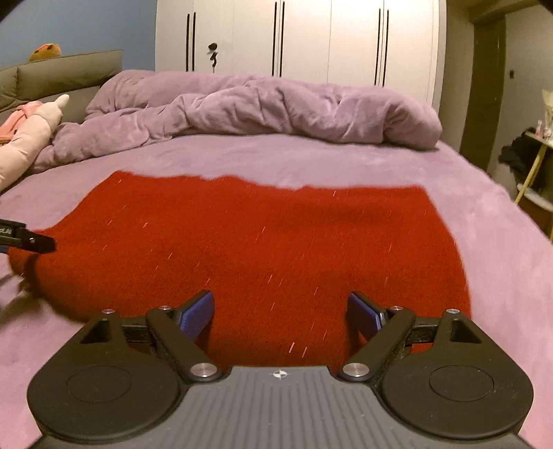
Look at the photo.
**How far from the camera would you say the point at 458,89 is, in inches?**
Approximately 96 inches.

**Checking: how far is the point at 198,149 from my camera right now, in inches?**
Close to 25 inches.

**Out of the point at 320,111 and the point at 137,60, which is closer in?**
The point at 320,111 is closer.

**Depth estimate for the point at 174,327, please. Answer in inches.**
3 inches, roughly.

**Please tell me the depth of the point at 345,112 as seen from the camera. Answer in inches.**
Looks like 27 inches.

